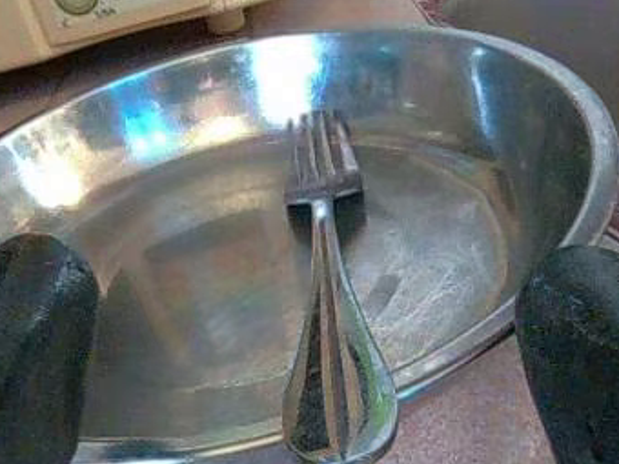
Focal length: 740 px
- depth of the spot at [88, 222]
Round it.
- 8 inches.
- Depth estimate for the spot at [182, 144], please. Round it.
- 9 inches.
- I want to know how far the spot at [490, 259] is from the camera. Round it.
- 7 inches.
